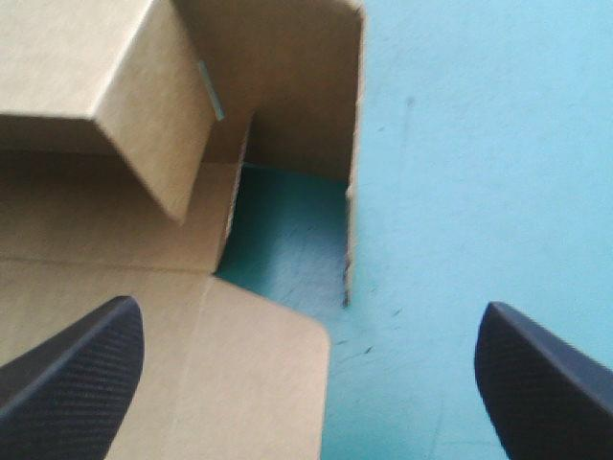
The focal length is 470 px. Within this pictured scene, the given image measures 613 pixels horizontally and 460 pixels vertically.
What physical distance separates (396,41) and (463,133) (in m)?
0.114

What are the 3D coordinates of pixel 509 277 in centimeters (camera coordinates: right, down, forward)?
(14.5, 5.0, 33.8)

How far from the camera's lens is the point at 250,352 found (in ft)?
1.085

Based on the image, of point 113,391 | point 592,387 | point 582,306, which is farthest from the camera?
point 582,306

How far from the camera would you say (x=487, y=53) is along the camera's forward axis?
16.66 inches

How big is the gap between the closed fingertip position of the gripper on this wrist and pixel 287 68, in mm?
183

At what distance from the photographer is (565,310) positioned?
0.324m

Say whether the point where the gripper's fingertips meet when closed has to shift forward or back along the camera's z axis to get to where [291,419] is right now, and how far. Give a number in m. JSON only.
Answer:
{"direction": "forward", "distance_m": 0.185}

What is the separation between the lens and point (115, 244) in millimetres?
373

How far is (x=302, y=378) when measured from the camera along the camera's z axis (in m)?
0.320

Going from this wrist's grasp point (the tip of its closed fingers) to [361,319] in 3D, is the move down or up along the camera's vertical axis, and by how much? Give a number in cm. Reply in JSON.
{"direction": "down", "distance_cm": 4.7}

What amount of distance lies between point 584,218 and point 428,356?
156 mm

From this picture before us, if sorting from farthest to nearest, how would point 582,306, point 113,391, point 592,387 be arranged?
1. point 582,306
2. point 113,391
3. point 592,387

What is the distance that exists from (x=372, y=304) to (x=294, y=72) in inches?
6.69

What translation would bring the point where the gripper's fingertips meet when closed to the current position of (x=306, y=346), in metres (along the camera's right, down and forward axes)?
(-0.001, 0.064, 0.207)

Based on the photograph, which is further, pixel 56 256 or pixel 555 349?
pixel 56 256

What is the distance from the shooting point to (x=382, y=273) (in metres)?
0.347

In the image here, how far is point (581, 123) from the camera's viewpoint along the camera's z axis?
38.4 centimetres

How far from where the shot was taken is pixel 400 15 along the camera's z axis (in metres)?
0.452

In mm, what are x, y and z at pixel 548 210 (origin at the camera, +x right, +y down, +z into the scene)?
(182, 2, 356)

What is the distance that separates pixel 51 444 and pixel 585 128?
415mm

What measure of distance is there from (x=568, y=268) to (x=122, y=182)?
34.9 cm

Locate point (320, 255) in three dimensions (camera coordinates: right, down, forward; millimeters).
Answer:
(12, 36, 356)

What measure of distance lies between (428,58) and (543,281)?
0.704 ft

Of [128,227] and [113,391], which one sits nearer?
[113,391]

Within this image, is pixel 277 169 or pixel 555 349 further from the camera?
pixel 277 169

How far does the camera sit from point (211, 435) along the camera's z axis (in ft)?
1.012
